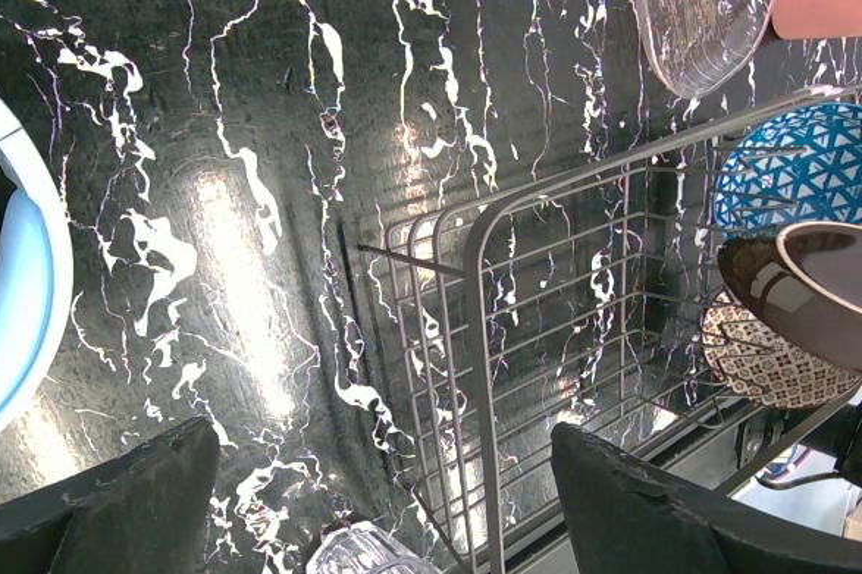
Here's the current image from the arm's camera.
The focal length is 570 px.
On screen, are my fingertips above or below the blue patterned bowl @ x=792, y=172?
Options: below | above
below
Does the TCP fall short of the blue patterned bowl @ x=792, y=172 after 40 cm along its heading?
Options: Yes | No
No
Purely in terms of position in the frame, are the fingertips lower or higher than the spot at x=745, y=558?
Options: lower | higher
higher
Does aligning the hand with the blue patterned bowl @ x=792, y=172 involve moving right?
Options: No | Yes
Yes
